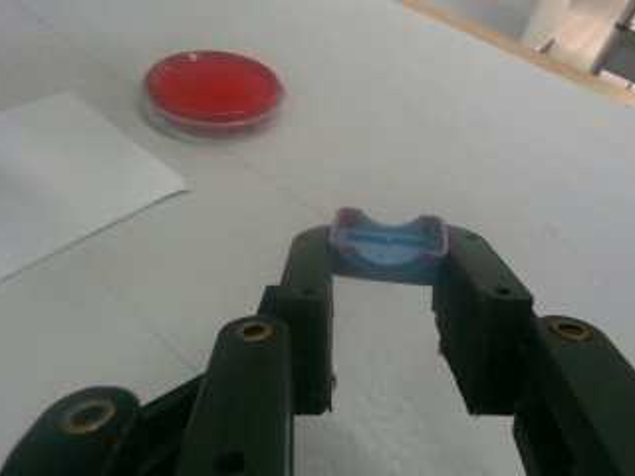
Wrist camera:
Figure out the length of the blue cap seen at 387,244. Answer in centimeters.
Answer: 2.2 centimeters
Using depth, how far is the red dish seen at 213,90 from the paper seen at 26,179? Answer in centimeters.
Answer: 10.4 centimeters
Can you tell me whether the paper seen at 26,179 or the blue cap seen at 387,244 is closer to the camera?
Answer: the blue cap
